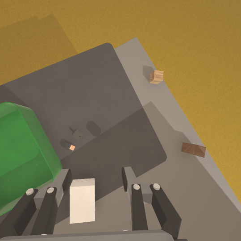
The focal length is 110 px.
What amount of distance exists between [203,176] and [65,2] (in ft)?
5.096

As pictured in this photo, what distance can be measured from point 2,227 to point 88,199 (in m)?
0.266

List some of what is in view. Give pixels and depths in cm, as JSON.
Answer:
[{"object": "USB stick", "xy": [68, 145], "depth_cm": 30.7}, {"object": "cube", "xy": [156, 77], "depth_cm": 35.6}, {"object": "block", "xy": [82, 201], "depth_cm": 27.7}]

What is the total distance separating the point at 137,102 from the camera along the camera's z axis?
0.368 m

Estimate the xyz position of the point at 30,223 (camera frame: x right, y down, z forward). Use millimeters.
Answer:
(-246, 280, 282)

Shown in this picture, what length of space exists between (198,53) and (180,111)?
1.176 metres

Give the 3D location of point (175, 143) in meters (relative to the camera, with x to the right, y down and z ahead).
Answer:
(0.174, 0.075, 0.389)

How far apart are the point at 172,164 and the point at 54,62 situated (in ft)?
3.636

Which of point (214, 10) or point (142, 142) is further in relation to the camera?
point (214, 10)

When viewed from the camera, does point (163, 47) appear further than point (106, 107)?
Yes

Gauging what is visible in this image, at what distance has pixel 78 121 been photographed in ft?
1.065

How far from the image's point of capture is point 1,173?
0.270 meters

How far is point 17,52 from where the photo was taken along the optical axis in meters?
0.853

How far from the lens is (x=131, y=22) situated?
108.7 cm

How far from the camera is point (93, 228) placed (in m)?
0.319

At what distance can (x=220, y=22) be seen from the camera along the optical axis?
1.297m

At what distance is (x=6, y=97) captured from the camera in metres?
0.285

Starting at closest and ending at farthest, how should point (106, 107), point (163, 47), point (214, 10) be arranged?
point (106, 107) < point (163, 47) < point (214, 10)
